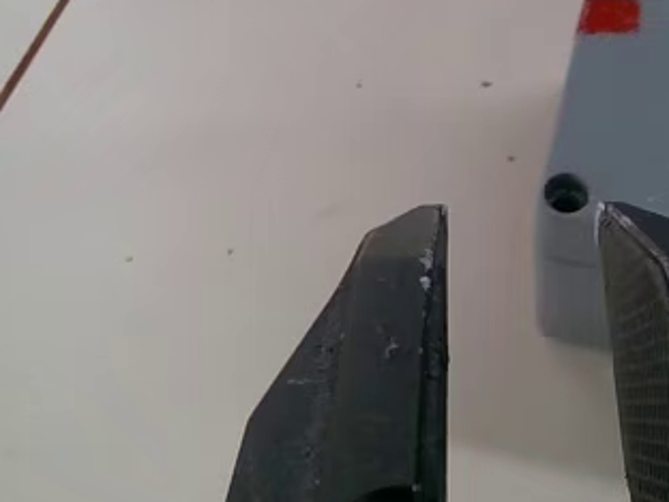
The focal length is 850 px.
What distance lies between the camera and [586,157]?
138 millimetres

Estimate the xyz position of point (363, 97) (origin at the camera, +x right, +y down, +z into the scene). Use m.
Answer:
(0.008, -0.041, 0.223)

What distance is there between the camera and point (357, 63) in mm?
228

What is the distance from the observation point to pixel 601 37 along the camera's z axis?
0.484ft

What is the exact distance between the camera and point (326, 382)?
0.231ft

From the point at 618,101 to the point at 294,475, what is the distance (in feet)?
0.34

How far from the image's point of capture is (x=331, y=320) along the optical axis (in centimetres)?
7.7

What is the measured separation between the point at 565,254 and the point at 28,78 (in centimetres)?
17.4

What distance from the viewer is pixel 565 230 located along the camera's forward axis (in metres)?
0.14

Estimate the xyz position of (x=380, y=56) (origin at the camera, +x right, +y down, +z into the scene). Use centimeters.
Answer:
(1.3, -5.3, 22.8)

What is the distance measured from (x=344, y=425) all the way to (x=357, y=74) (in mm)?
173

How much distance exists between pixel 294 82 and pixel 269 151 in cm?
2.2

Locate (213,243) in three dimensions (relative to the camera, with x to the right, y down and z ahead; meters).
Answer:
(-0.029, -0.002, 0.214)

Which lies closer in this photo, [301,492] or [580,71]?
[301,492]

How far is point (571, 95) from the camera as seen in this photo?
0.14 meters

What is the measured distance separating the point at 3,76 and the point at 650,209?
0.644 ft

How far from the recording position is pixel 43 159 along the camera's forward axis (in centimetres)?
23.7

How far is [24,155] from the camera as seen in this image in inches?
9.41

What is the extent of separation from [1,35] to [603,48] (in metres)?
0.19
